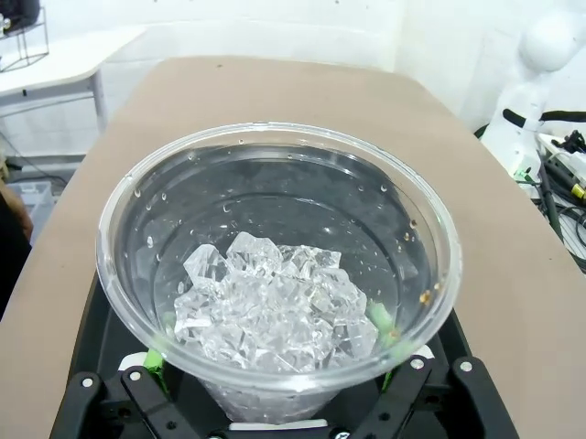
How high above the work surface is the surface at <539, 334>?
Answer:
Approx. 0.0 centimeters
